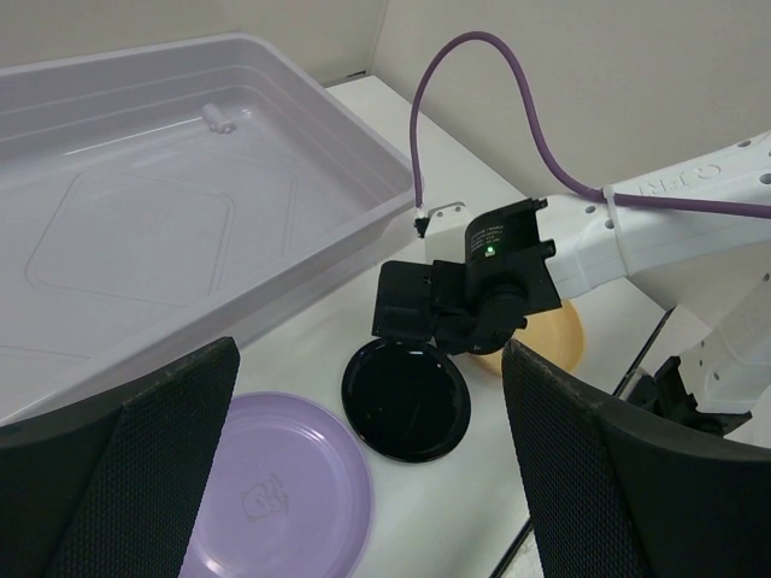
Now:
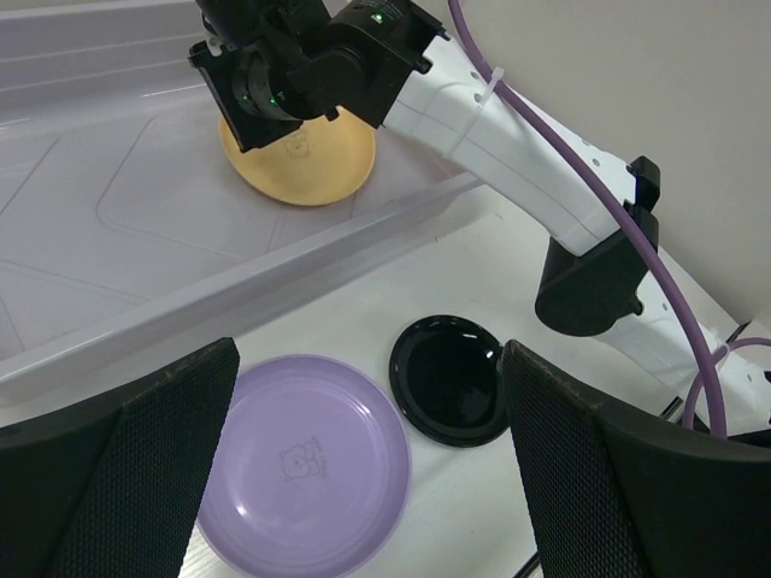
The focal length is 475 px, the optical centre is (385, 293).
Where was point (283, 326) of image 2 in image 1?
hidden
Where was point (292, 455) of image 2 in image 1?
[252, 495]
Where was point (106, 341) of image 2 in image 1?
[44, 406]
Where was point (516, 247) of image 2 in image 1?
hidden
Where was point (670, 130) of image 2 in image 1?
[578, 141]
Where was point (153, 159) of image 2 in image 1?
[82, 216]
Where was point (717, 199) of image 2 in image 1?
hidden
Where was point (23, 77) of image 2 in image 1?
out of view
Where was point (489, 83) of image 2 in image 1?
moved
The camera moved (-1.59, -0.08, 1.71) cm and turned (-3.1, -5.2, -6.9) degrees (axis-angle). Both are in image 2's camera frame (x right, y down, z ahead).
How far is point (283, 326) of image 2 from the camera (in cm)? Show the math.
Match in image 1: hidden, so can't triangulate
Estimated depth ~ 50.3 cm
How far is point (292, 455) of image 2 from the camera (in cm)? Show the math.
Match in image 1: (252, 495)
Lens distortion: small
Without the rotation = (252, 495) rotated by (3.1, 5.2, 6.9) degrees = (279, 447)
Shift in x = 279 - 292 = -13 px
Pixels from centre = 279 - 385 = -106 px
Depth = (focal length * move right - pixels from centre * move ahead) / shift = (475 * (-1.59) - (-106) * 1.71) / (-13) = (-755.25 - (-181.26)) / (-13) = -573.99 / (-13) = 44.2 cm
